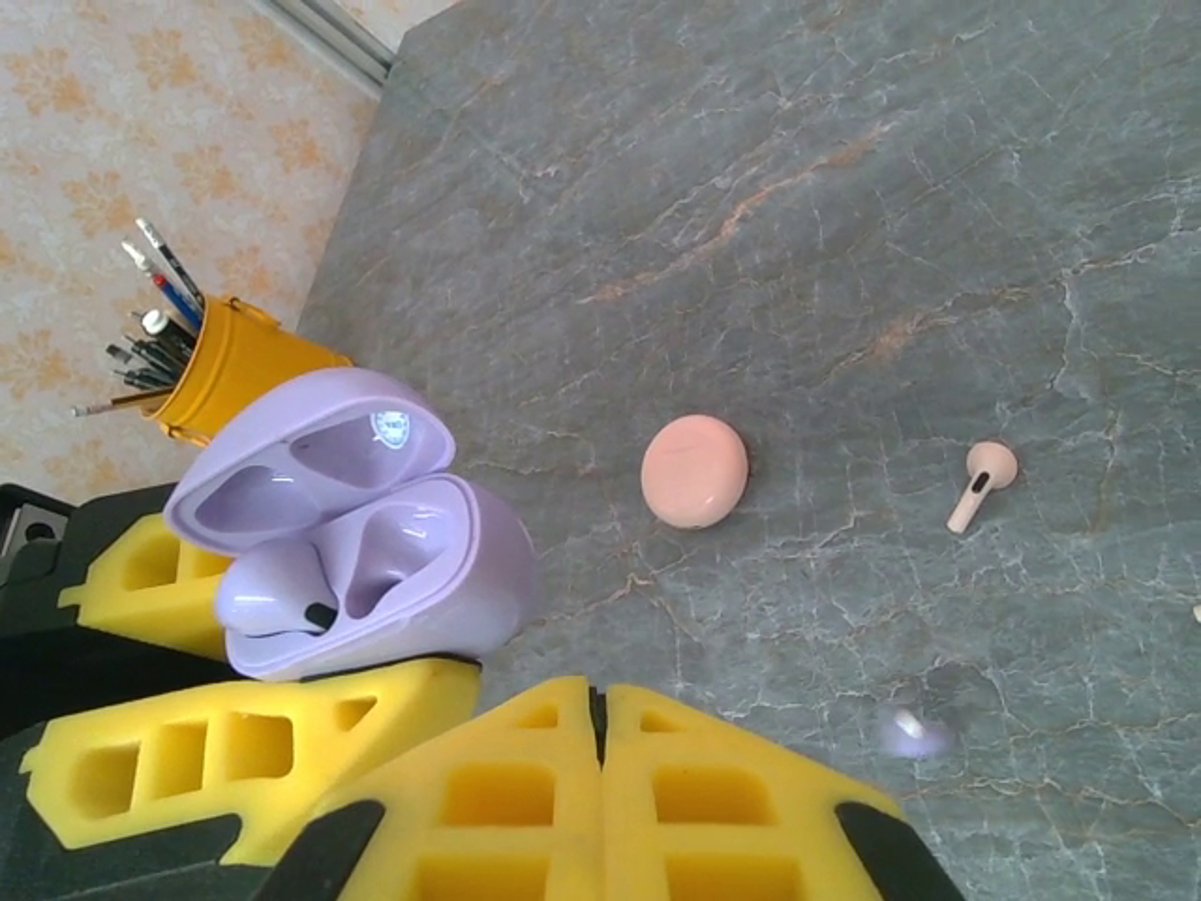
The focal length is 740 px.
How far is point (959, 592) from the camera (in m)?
0.25
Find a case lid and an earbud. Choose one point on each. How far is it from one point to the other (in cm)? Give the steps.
Case lid: pixel (331, 440), depth ≈ 10.7 cm
Earbud: pixel (273, 590), depth ≈ 10.4 cm
Gap across the image ≈ 2.3 cm
Depth gap = 10.7 - 10.4 = 0.3 cm
Straight-line distance = √(gap across the image² + depth gap²) = √(2.3² + 0.3²) = 2.3 cm
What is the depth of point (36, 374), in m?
0.58
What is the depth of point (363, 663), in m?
0.11
